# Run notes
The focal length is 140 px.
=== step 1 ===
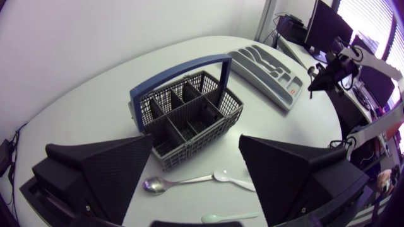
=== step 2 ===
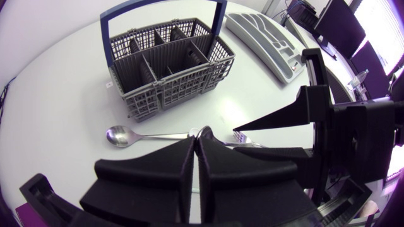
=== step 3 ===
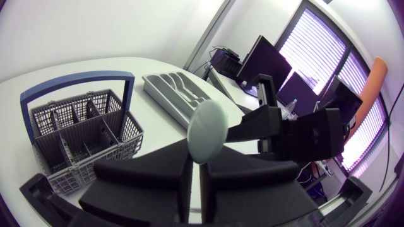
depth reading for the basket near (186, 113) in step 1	32.4 cm
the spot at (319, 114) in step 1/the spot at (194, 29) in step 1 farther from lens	The spot at (194, 29) in step 1
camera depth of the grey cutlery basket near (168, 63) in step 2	28.4 cm
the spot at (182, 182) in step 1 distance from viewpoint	29.7 cm
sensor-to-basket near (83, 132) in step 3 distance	20.8 cm
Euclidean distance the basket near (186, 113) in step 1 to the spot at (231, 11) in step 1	88.8 cm
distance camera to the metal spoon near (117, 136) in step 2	23.4 cm
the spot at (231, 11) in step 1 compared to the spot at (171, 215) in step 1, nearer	The spot at (171, 215) in step 1
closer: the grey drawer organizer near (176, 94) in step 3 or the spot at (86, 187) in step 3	The spot at (86, 187) in step 3
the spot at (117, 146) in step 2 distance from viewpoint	24.8 cm
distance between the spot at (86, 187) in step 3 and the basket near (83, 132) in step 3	12.4 cm
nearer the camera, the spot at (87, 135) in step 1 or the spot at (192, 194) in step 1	The spot at (192, 194) in step 1
